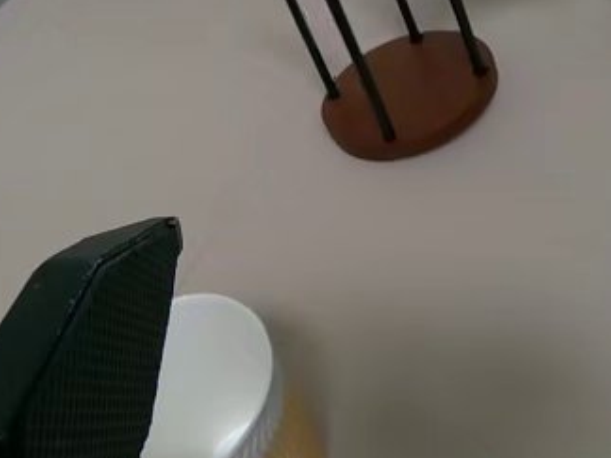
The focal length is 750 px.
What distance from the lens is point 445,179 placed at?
369 mm

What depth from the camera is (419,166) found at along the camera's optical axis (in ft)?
1.25

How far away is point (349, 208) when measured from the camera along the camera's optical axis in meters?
0.38

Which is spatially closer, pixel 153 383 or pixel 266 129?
pixel 153 383

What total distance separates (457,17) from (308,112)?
101 mm

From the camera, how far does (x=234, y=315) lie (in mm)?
252

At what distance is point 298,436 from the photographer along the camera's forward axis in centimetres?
25.8

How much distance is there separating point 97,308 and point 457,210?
29.4 cm

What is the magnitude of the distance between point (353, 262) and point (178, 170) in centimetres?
13.7

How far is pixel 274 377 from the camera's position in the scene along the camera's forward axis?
23.3 cm

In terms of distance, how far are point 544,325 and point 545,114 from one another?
0.12 meters

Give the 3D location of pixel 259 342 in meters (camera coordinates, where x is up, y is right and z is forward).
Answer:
(-0.035, -0.014, 0.242)

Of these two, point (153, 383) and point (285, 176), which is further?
point (285, 176)

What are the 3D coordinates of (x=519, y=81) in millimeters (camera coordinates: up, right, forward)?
(80, 116, 392)

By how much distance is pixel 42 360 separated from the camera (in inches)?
2.66

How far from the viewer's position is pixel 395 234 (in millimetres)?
360

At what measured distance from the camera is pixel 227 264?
383mm

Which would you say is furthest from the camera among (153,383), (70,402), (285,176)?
(285,176)

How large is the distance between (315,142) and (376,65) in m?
0.06

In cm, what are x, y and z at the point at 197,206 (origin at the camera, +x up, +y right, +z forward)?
(1.3, -6.0, 41.6)

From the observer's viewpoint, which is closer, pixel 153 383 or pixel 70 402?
pixel 70 402

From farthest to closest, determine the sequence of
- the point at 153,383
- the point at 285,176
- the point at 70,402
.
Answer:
1. the point at 285,176
2. the point at 153,383
3. the point at 70,402
